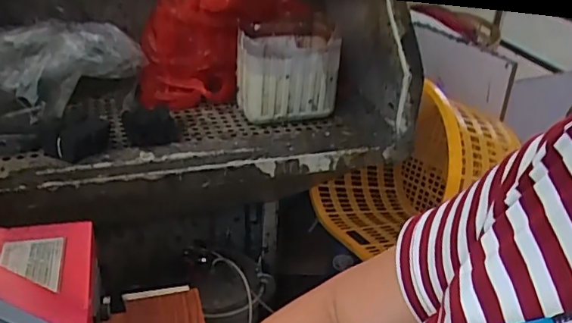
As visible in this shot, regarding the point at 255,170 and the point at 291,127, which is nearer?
the point at 255,170

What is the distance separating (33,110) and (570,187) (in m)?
0.975

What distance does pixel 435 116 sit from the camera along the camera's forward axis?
5.220ft

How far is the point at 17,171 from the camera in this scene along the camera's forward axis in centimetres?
97.3

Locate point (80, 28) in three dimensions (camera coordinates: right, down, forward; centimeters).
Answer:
(-38.2, -24.7, 103.4)

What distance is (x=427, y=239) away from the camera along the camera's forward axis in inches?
13.40

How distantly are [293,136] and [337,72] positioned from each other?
6.03 inches

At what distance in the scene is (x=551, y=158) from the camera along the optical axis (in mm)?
269

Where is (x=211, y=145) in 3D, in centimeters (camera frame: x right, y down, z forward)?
(-14.4, -3.0, 107.1)

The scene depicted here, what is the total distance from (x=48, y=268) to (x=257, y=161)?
0.484 meters

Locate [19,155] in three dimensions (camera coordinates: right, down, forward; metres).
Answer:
(-0.484, -0.012, 1.007)

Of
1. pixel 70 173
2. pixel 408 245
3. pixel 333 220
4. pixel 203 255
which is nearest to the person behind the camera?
pixel 408 245

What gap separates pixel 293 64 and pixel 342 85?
0.416ft

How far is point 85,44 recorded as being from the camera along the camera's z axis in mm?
1039

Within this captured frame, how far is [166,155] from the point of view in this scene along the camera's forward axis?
3.378 ft

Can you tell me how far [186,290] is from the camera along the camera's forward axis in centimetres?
85.4

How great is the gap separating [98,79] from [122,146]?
179 mm

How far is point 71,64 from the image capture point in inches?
41.22

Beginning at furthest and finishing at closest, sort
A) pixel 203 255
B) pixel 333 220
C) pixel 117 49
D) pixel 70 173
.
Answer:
1. pixel 333 220
2. pixel 203 255
3. pixel 117 49
4. pixel 70 173

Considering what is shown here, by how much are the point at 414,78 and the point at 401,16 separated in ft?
0.401

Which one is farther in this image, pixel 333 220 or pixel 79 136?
pixel 333 220

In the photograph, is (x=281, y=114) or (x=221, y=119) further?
(x=221, y=119)

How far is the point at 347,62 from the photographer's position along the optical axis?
110.5 centimetres
